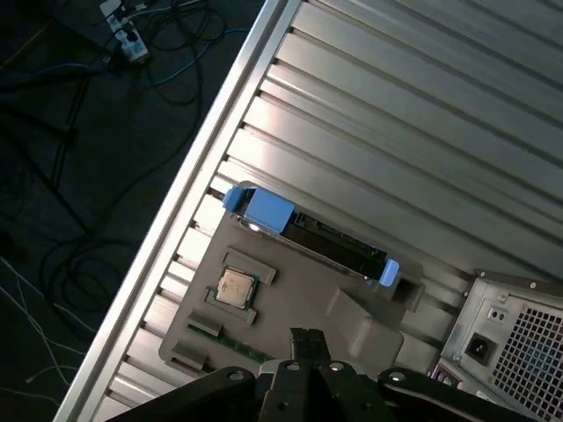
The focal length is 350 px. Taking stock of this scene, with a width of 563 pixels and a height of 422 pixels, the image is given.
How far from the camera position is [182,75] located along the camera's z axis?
1.220 meters

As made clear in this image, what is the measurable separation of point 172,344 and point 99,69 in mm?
1154

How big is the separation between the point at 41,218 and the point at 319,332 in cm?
135.0

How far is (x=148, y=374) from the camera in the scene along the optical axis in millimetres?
366

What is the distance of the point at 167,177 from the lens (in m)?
1.203

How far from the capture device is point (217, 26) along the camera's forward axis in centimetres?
122.8

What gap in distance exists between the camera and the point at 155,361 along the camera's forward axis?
36.7 cm

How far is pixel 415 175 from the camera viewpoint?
379 millimetres

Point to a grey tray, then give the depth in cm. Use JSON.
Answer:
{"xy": [290, 291], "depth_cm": 36.4}

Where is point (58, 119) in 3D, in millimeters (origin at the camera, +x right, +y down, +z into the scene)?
(-774, -334, 1195)

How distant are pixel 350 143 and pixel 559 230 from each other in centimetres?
25.1

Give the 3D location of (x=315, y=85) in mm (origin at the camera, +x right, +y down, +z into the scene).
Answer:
(37, -142, 381)

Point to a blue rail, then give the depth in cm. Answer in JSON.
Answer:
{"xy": [265, 210], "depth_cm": 21.4}

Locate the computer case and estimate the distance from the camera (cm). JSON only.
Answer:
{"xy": [515, 338], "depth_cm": 30.0}

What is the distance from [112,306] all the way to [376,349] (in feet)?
0.921

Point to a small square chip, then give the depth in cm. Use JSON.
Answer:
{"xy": [233, 287], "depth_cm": 35.2}

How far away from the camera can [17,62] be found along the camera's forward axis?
46.88 inches

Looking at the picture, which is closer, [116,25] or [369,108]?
[369,108]

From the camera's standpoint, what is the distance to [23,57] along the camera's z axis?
3.906 feet

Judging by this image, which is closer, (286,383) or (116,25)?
(286,383)

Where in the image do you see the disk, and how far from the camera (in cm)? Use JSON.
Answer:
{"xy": [327, 240], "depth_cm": 21.9}
